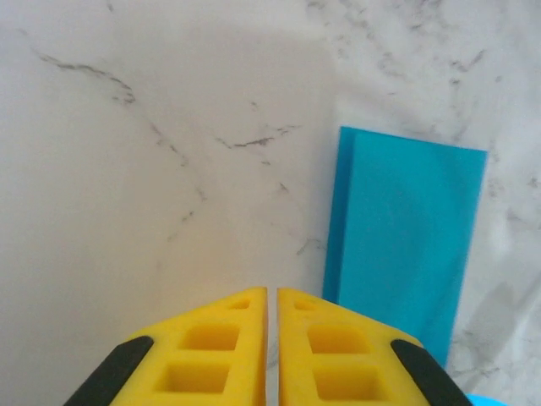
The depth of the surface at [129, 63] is 0.074m.
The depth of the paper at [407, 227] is 0.136m.
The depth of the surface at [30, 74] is 0.065m.
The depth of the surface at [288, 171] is 0.103m.
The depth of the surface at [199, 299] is 0.094m.
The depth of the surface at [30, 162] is 0.067m.
